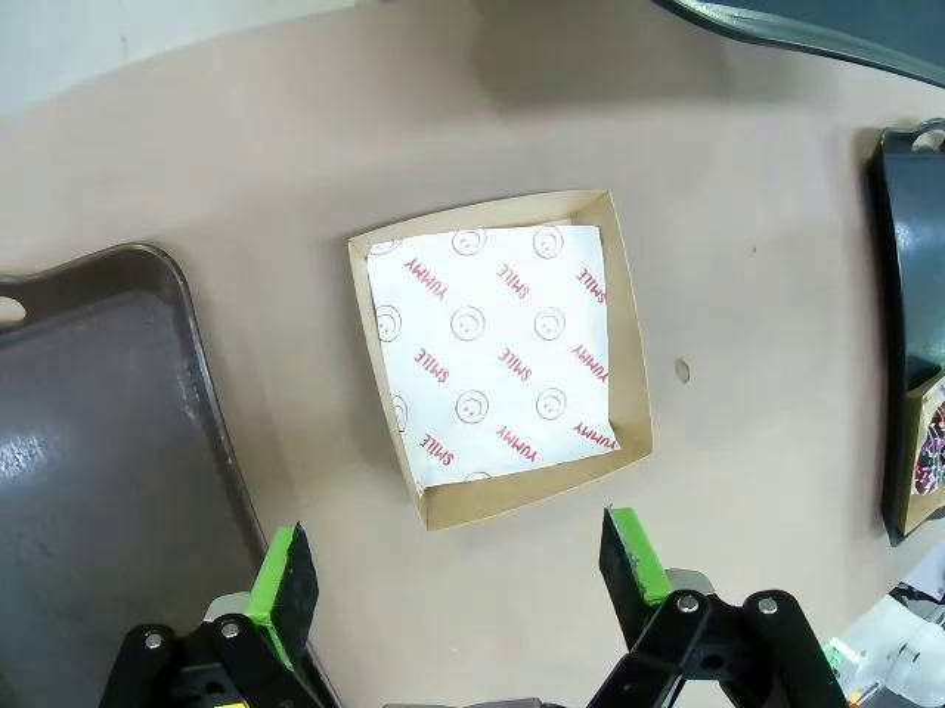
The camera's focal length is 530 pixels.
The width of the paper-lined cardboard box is 5.3 inches.
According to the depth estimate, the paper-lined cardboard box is 11.0 inches from the camera.
